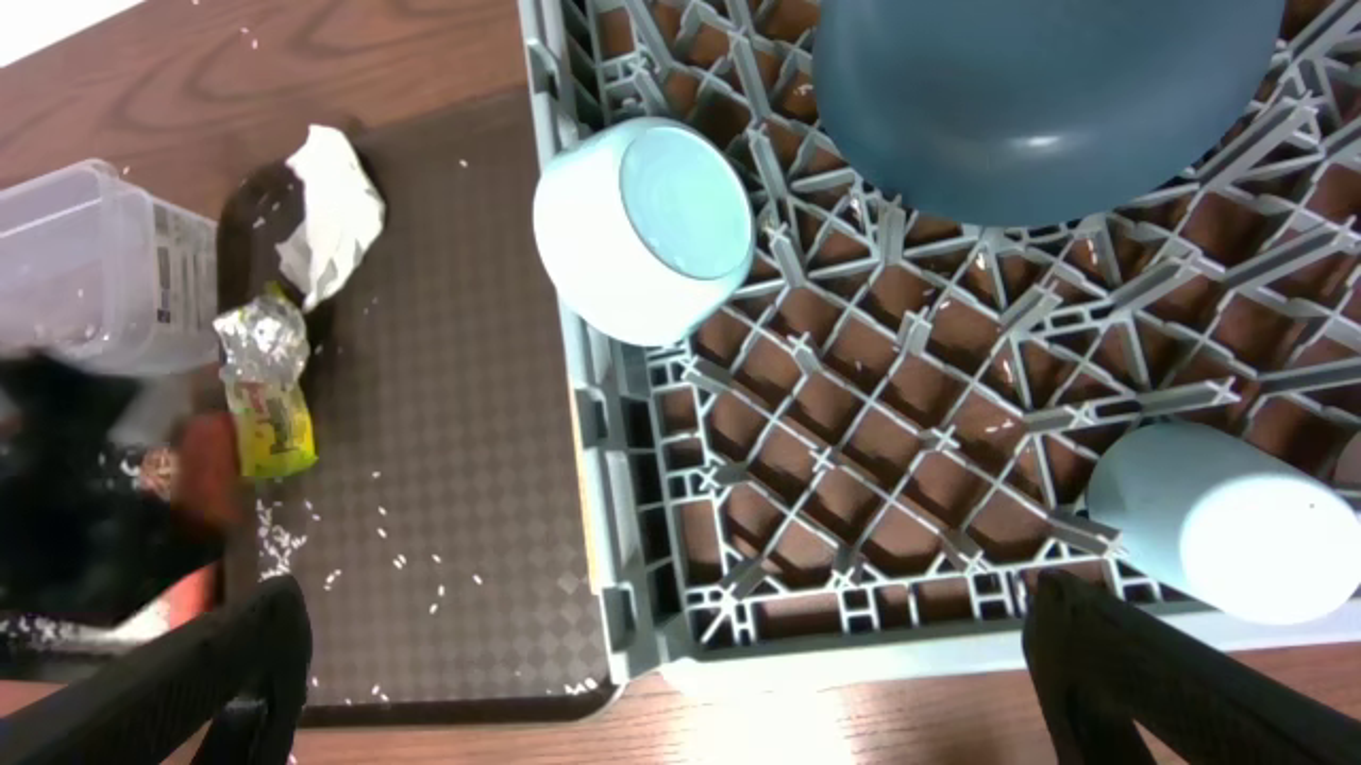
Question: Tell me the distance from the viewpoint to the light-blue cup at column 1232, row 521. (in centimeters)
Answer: Its depth is about 24.9 centimeters.

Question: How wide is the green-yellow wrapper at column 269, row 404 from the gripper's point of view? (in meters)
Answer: About 0.055 meters.

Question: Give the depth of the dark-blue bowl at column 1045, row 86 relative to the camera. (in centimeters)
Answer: I'd estimate 28.1 centimeters.

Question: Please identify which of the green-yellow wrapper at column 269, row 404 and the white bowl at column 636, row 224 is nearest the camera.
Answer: Going with the white bowl.

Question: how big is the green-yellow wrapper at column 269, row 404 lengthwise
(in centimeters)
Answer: I'd put the green-yellow wrapper at column 269, row 404 at 12.7 centimeters.

